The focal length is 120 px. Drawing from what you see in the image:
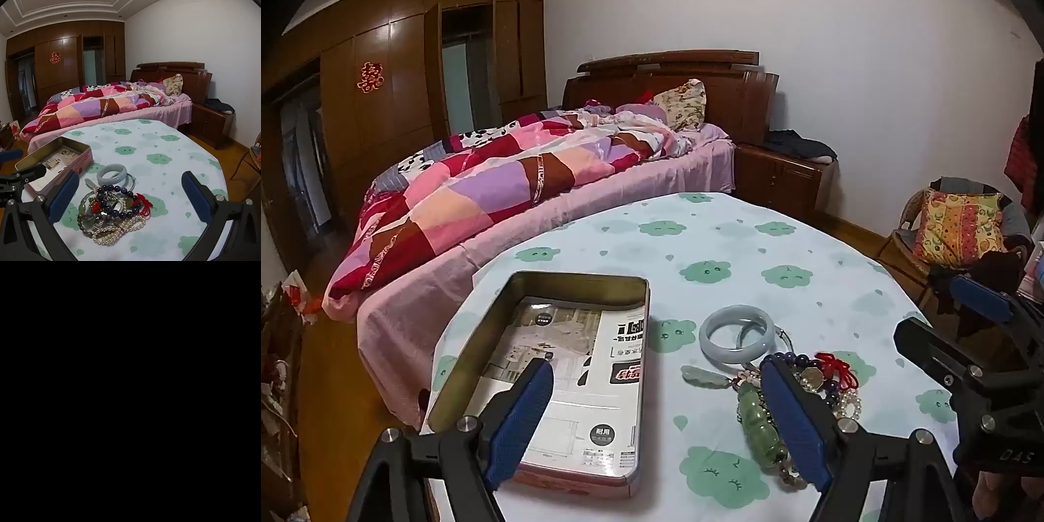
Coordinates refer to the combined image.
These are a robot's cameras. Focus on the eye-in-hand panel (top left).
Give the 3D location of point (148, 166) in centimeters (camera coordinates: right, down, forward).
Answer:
(4.9, 9.4, 31.3)

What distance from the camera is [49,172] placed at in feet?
0.890

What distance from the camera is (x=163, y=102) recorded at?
138.2cm

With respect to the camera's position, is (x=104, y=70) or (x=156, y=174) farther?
(x=104, y=70)

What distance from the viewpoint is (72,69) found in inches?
109.45

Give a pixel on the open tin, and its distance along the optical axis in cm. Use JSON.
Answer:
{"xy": [56, 160], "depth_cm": 32.4}

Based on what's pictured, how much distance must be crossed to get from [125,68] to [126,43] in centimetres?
83.6

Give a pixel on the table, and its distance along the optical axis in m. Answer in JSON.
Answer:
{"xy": [152, 140], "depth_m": 0.421}

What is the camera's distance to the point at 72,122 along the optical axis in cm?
93.3

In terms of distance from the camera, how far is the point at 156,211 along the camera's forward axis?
7.49 inches

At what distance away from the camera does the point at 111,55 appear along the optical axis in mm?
3086

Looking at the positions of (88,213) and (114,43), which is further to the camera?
(114,43)

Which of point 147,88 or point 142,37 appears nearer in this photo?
point 147,88

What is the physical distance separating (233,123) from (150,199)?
1.797 m

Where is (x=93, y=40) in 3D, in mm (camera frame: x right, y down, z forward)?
(-1101, -2761, 2896)

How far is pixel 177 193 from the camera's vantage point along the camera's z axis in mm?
222

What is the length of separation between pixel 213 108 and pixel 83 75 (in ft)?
9.649

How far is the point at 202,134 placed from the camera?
145.4 cm

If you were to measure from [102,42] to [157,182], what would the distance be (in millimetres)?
3706
